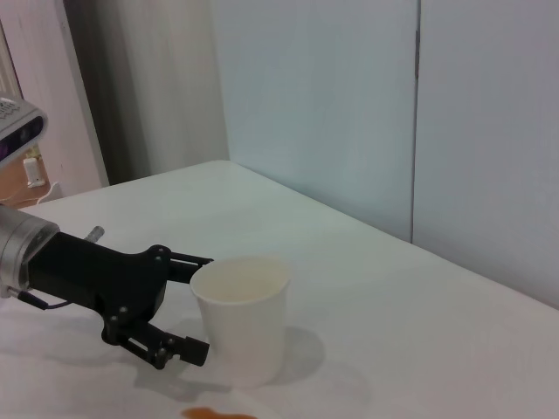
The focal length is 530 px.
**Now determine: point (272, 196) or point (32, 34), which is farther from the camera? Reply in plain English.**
It would be point (32, 34).

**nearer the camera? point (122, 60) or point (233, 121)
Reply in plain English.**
The closer one is point (233, 121).

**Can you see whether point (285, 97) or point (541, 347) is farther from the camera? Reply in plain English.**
Point (285, 97), by depth.

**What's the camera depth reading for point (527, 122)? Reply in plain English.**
The camera is 44.5 cm from point (527, 122).

